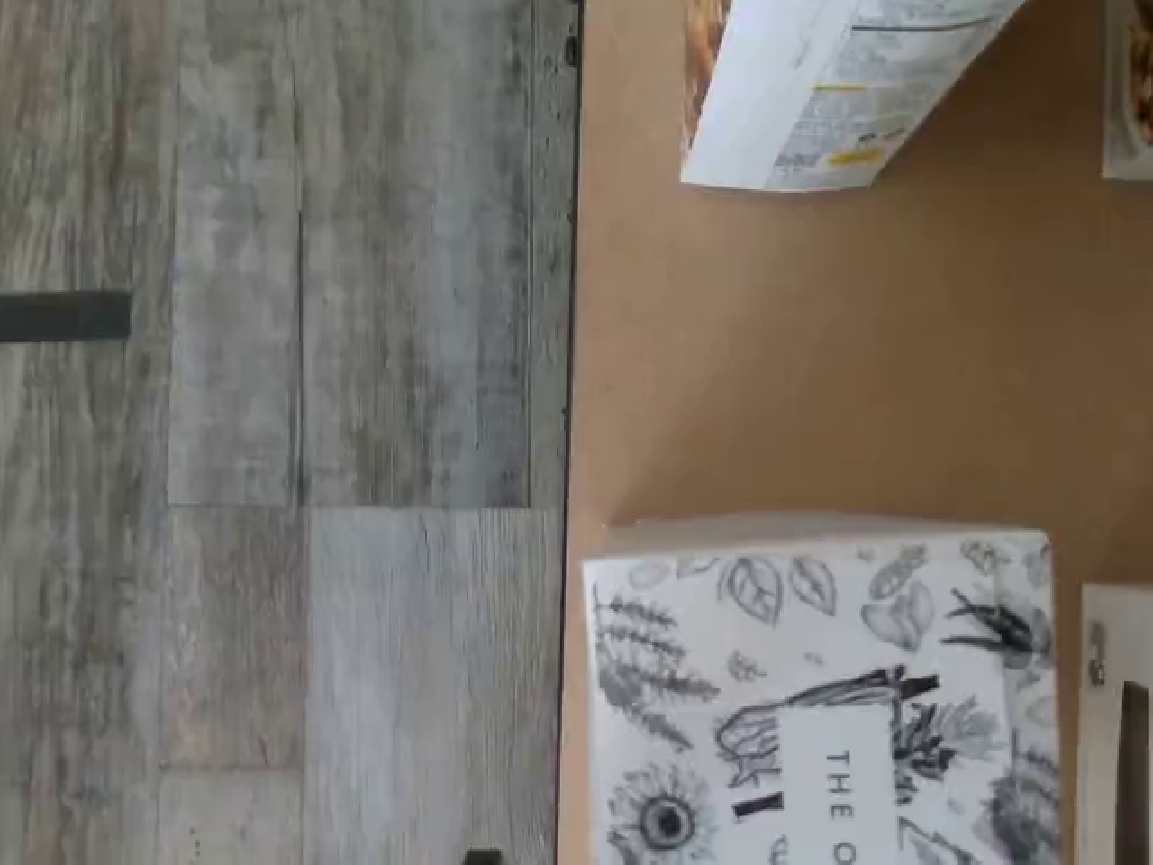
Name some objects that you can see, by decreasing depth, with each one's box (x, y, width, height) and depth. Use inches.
white food box: [681, 0, 342, 191], 9.9 in
white food box: [584, 514, 475, 351], 5.7 in

